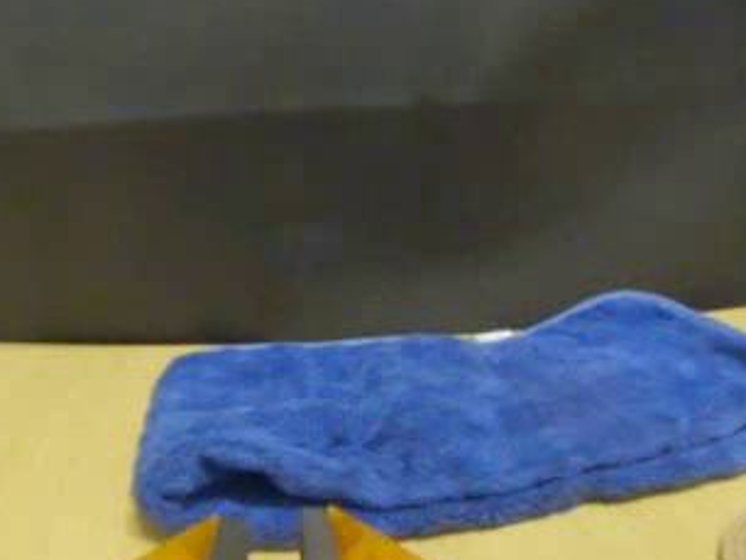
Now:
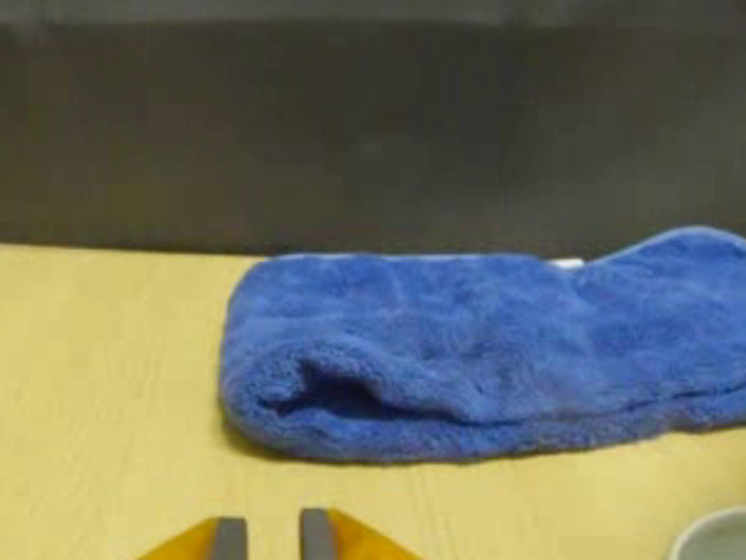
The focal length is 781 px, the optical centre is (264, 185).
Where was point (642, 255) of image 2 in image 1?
[567, 324]
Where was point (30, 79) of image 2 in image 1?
out of view
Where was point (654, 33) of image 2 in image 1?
[569, 96]
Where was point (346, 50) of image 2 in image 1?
[258, 137]
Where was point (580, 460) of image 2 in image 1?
[488, 541]
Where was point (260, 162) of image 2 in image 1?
[183, 252]
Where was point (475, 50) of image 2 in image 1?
[387, 129]
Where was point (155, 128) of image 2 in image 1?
[79, 223]
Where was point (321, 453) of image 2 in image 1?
hidden
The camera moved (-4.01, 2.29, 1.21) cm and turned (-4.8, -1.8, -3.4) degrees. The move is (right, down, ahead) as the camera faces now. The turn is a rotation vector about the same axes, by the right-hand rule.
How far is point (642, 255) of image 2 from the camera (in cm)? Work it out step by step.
Same point in image 1: (567, 324)
Lens distortion: too large to triangulate
Depth by eye ~ 49.2 cm
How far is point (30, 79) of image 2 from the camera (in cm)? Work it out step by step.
Same point in image 1: out of view, so can't triangulate
Depth by eye ~ 54.4 cm
